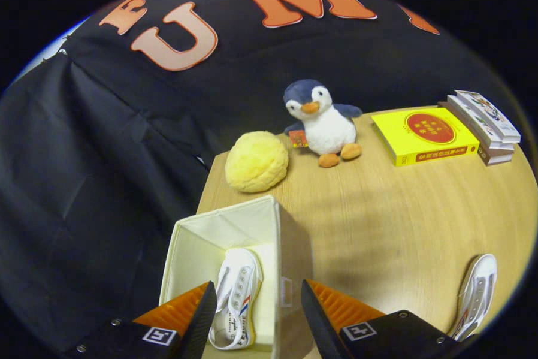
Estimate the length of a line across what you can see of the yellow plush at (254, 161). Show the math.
True span ≈ 13.8 cm
Opposite edges: (226, 161), (287, 161)
Span in pixels = 287 - 226 = 61 px
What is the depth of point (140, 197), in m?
0.80
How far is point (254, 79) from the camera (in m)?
0.51
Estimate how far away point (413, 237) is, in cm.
25.3
